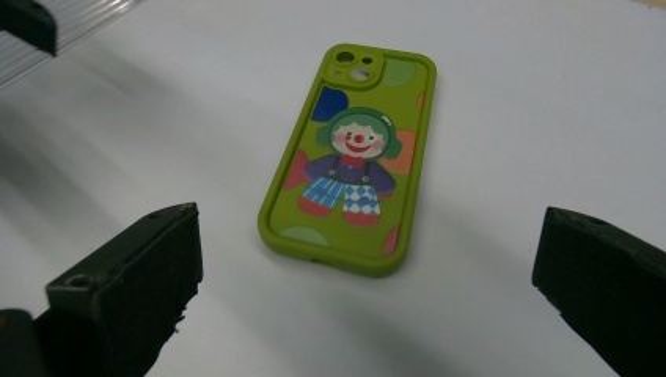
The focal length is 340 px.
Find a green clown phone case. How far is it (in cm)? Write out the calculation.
Position in the image: (336, 215)
Edges: (288, 144), (420, 170)
Size in the image = √((420 - 288)² + (170 - 144)²) = 135 px
Physical size ≈ 7.4 cm
Distance = focal length × physical size / size in the image = 340 × 7.4 / 135 = 18.6 cm
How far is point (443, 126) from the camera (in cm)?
20.8
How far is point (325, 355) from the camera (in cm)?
14.9
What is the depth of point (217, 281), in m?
0.168
